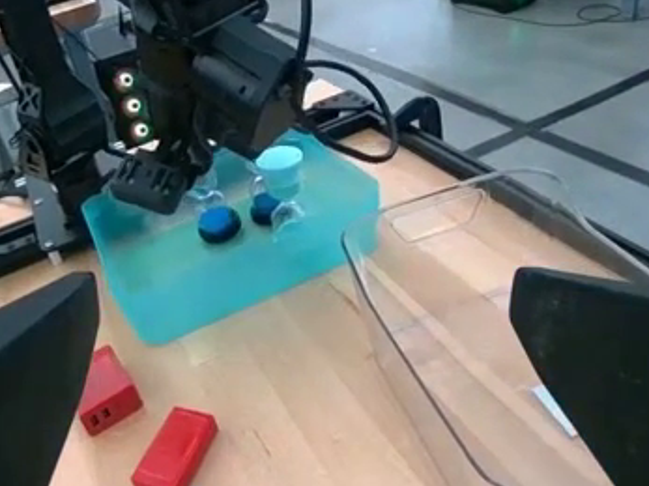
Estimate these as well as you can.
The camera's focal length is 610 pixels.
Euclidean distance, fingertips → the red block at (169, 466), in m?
0.344 m.
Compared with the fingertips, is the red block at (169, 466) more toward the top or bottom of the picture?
Bottom.
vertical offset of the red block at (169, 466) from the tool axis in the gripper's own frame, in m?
Down 0.257 m.
